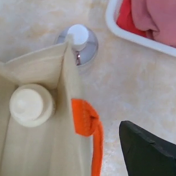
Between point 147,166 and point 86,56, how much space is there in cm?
26.5

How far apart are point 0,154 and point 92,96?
0.227 metres

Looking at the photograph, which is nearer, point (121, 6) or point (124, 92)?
point (121, 6)

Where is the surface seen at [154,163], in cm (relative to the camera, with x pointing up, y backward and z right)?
(-3.3, -10.0, 2.9)

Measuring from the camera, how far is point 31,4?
18.89 inches

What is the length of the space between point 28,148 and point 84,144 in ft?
0.841

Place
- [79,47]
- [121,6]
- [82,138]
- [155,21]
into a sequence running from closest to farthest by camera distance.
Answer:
[82,138] < [79,47] < [155,21] < [121,6]

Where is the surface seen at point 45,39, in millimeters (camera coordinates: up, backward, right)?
(106, -475, -93)

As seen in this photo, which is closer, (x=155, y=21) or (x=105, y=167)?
(x=155, y=21)

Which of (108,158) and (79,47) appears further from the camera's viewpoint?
(108,158)

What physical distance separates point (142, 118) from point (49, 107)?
0.227 meters

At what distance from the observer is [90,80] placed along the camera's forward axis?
0.475 metres

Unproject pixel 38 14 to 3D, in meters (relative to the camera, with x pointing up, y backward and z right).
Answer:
(0.161, -0.479, -0.110)

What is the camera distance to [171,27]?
0.390 metres

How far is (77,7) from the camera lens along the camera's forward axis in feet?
1.604

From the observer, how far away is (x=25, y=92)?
0.305m

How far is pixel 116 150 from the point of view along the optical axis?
18.31 inches

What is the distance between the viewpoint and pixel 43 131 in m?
0.455

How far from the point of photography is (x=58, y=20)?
0.482 meters

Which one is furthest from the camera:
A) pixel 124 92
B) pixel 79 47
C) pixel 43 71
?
pixel 124 92

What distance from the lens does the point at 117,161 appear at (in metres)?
0.463

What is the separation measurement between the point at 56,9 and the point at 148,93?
268 millimetres

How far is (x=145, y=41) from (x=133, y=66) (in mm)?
107
